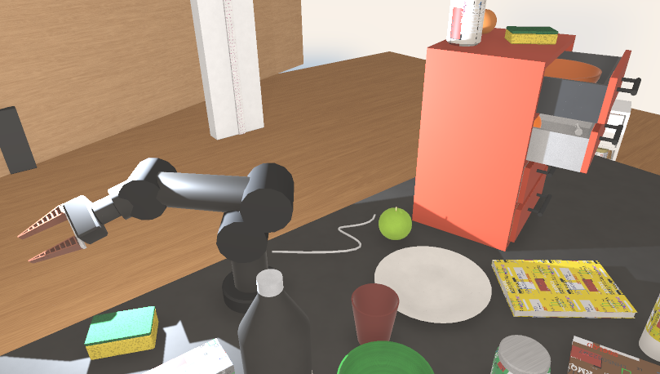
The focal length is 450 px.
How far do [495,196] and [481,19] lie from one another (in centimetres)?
38.6

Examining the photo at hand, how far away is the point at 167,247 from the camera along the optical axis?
8.308ft

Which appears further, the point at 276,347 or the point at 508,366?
the point at 508,366

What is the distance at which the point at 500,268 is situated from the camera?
3.215 feet

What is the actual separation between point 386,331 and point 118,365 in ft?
1.542

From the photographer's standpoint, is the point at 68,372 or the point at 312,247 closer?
the point at 68,372

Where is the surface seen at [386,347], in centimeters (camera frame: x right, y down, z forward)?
(9.6, 27.4, 77.1)

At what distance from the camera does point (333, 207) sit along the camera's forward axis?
2.882 m

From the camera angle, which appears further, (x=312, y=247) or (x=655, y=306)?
(x=312, y=247)

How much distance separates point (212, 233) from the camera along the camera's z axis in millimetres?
2638

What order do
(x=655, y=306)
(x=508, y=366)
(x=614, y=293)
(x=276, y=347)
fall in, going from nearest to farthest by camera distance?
(x=276, y=347), (x=508, y=366), (x=655, y=306), (x=614, y=293)

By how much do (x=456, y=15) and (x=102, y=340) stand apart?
3.055 ft

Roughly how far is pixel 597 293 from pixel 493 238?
239 millimetres

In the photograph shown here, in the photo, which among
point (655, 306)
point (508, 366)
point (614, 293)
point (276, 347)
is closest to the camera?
point (276, 347)

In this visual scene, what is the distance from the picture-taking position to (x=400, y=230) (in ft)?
3.490

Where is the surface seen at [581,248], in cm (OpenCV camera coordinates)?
(59.5, 14.6, 106.4)

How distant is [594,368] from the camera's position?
29.85 inches

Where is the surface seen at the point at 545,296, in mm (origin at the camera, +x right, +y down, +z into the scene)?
(432, 219, 903)

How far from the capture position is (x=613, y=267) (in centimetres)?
100.2

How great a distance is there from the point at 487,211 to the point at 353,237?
0.321m

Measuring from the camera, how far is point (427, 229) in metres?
1.142

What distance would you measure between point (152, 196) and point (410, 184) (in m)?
0.749

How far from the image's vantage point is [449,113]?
3.282 ft
